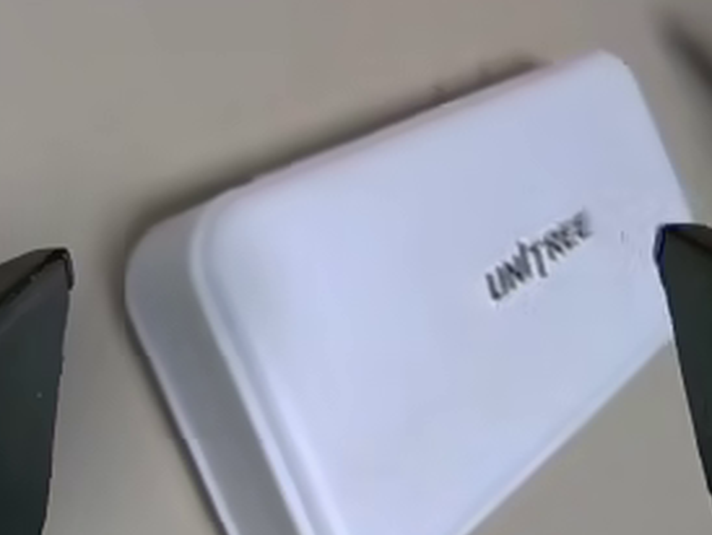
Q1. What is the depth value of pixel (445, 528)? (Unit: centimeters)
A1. 21.8cm

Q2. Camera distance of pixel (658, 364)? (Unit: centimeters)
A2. 32.8cm

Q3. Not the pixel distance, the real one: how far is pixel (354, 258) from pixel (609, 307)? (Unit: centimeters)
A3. 9.5cm

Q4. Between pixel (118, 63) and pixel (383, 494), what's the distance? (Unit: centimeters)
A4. 10.5cm

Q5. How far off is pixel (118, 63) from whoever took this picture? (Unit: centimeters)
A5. 21.1cm

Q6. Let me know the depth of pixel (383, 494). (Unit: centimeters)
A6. 21.0cm

